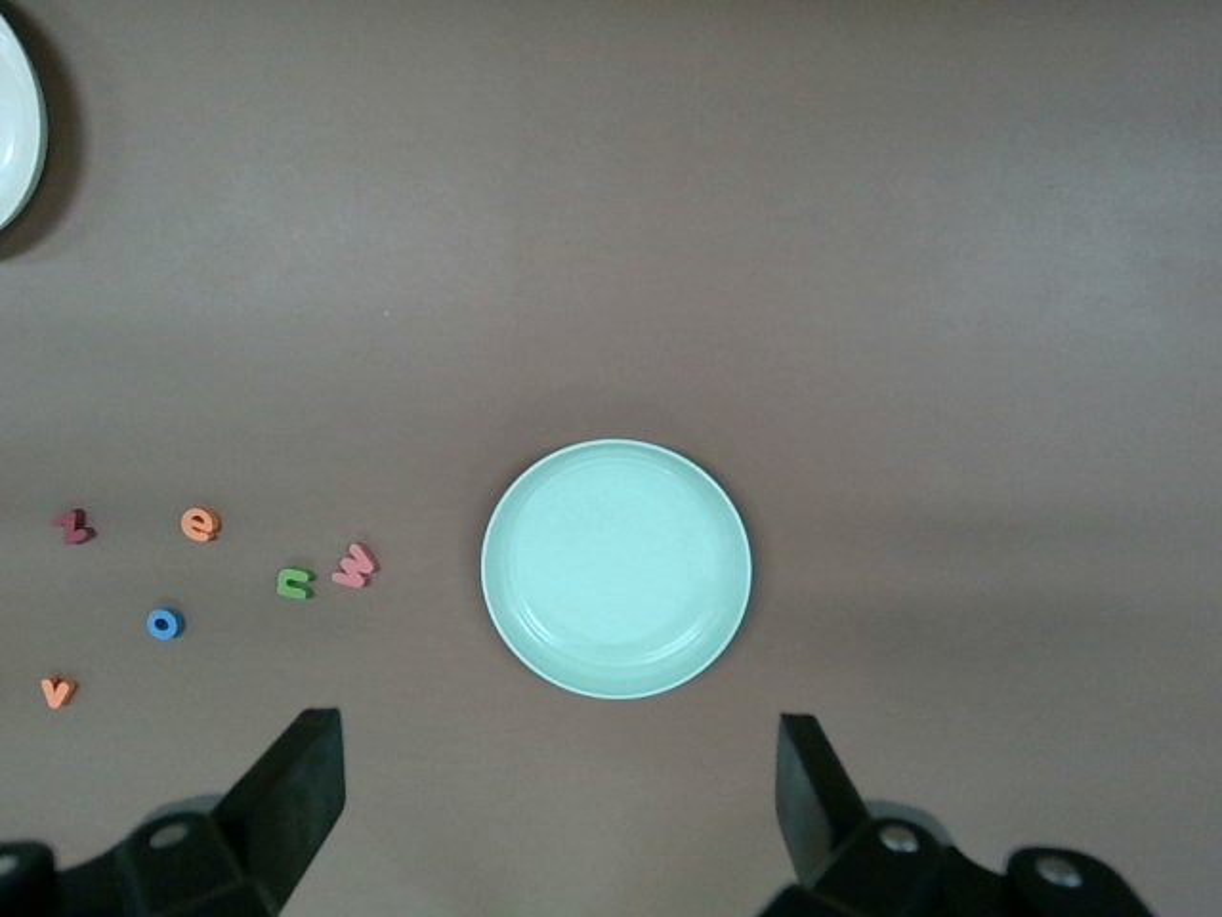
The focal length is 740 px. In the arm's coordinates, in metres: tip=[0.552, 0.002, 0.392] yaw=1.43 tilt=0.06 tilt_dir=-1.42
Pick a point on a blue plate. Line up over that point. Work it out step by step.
Blue plate: pixel (617, 553)
Going straight down, the gripper lands at: (626, 472)
Error right in the picture ≈ -0.007 m
Error up in the picture ≈ -0.063 m
Picture right, in the arm's axes = (cos(yaw), sin(yaw)) = (cos(1.43), sin(1.43)) = (0.140, 0.990)
Picture up, in the arm's axes = (-sin(yaw), cos(yaw)) = (-0.990, 0.140)
Move = error right × picture right + error up × picture up = -0.007 × (0.140, 0.990) + (-0.063) × (-0.990, 0.140) = (0.061, -0.016) m
Target = tip + move = (0.552, 0.002) + (0.061, -0.016) = (0.613, -0.014) m
Distance to move = √(0.061² + (-0.016)²) = 0.063 m
Lined up before moving (within 0.02 m)? 0.063 ≥ 0.02, so no
